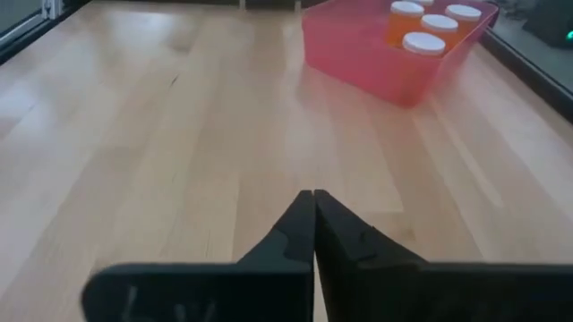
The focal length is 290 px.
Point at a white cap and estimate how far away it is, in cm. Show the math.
Position in the image: (421, 43)
Opposite edges: (403, 39), (444, 48)
Size in pixels = √((444 - 403)² + (48 - 39)²) = 42 px
Physical size ≈ 4.5 cm
Distance = focal length × physical size / size in pixels = 290 × 4.5 / 42 = 31.1 cm
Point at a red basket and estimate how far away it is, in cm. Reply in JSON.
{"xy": [349, 53], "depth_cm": 35.7}
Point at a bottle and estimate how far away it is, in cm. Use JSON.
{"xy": [408, 21], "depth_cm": 40.2}
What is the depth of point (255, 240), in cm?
21.8
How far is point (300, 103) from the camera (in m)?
0.35
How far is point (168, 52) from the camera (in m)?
0.42
